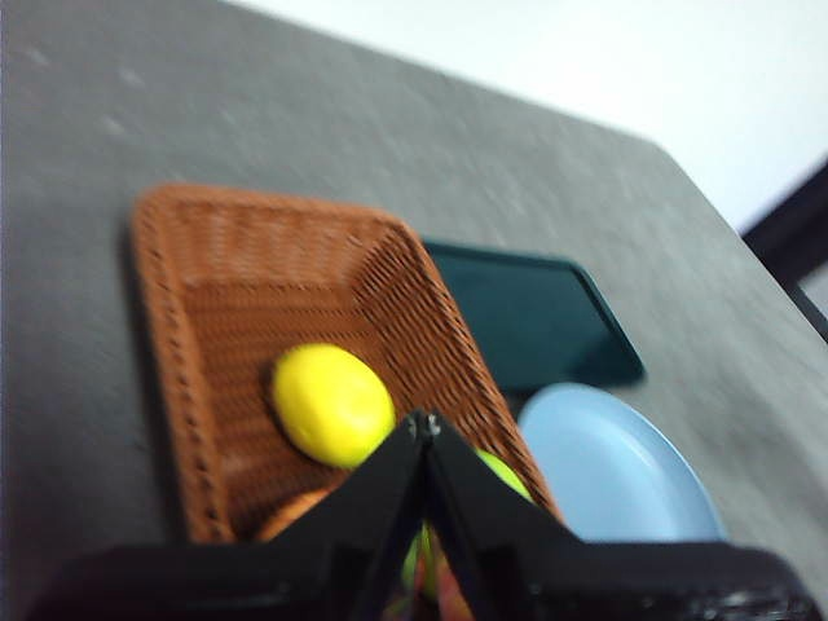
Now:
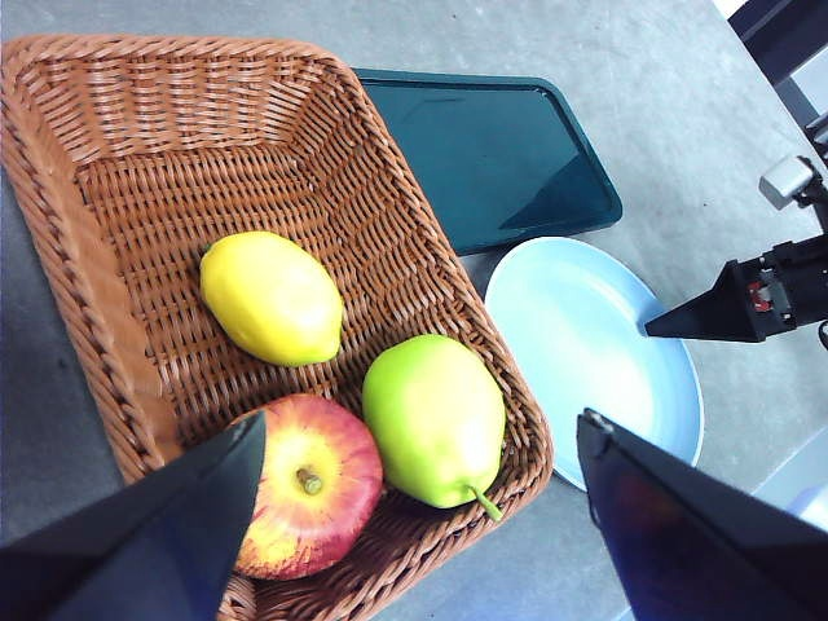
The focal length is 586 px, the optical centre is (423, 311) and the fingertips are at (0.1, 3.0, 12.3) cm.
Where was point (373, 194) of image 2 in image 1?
[424, 331]
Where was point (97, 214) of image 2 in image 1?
[196, 325]
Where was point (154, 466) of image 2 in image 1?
[220, 529]
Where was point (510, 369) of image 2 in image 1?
[542, 492]
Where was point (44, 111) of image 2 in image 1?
[175, 241]
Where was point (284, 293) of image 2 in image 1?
[346, 396]
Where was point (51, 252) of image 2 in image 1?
[165, 340]
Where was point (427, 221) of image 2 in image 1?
[472, 355]
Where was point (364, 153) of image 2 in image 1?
[420, 297]
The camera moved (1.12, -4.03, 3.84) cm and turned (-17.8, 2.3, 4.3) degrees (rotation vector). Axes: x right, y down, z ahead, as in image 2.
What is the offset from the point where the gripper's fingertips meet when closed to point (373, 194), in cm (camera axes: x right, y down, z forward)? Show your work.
Same point in image 1: (424, 331)
Lens distortion: small
With the camera's turn undone = (424, 331) rotated by (17.8, -2.3, -4.3) degrees = (394, 146)
Parallax in y = 146 - 194 = -48 px
Pixels from centre = 146 - 311 = -165 px
Depth = (focal length × move down - pixels from centre × move ahead) / parallax = (586 × (-4.03) - (-165) × 3.84) / (-48) = (-2361.58 - (-633.6)) / (-48) = -1727.98 / (-48) = 36.0 cm
Right of the camera = (x - centre x) × depth / focal length = (373 - 423) × 36.0 / 586 = -3.1 cm
Down from the camera = (y - centre y) × depth / focal length = (194 - 311) × 36.0 / 586 = -7.2 cm
Offset = (right, down, depth) - fingertips = (-3.1, -7.2, 36.0) - (0.1, 3.0, 12.3) = (-3.2, -10.2, 23.7) cm
Is that point where the fingertips would close? no
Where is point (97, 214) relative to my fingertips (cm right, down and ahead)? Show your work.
Same point in image 1: (196, 325)
Lens distortion: small
With the camera's turn undone = (196, 325) rotated by (17.8, -2.3, -4.3) degrees = (154, 156)
Parallax in y = 156 - 214 = -58 px
Pixels from centre = 156 - 311 = -155 px
Depth = (focal length × move down - pixels from centre × move ahead) / parallax = (586 × (-4.03) - (-155) × 3.84) / (-58) = (-2361.58 - (-595.2)) / (-58) = -1766.38 / (-58) = 30.5 cm
Right of the camera ≈ -16.8 cm
Down from the camera ≈ -5.0 cm
Offset = (right, down, depth) - fingertips = (-16.8, -5.0, 30.5) - (0.1, 3.0, 12.3) = (-16.9, -8.0, 18.2) cm
Is that point where the fingertips would close? no
